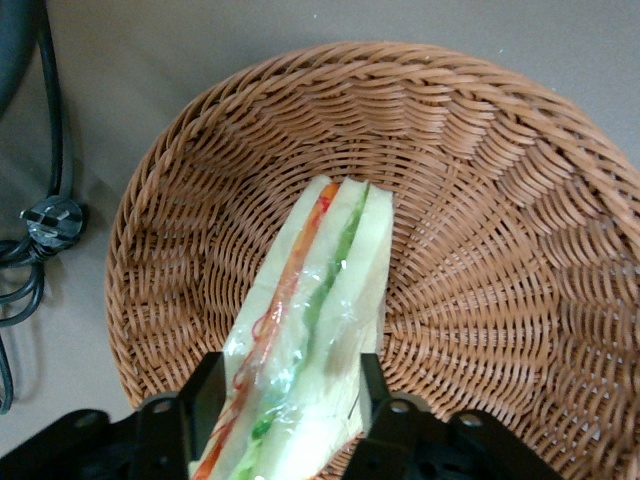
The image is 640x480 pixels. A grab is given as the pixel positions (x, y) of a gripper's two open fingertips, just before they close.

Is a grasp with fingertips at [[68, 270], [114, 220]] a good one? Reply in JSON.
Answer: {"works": false, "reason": "slips"}

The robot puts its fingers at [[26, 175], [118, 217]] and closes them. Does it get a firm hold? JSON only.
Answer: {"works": false, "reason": "slips"}

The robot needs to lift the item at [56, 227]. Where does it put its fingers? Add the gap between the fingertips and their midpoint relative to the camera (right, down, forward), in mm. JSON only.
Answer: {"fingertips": [[65, 271], [83, 173]], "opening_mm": 77, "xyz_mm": [-178, -15, 276]}

